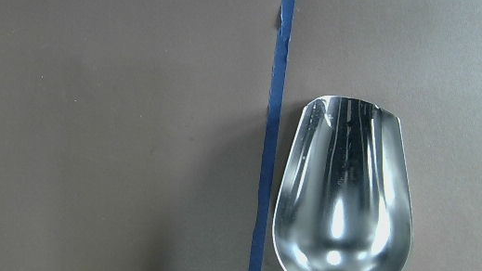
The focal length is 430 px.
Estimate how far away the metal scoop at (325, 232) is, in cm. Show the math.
Real size: about 9.4 cm
Opposite edges: (273, 232), (410, 232)
Size in pixels = 410 - 273 = 137 px
Depth = focal length * real size / size in pixels = 430 * 9.4 / 137 = 29.5 cm
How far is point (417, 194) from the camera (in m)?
0.334
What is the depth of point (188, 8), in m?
0.330
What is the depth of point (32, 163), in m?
0.347
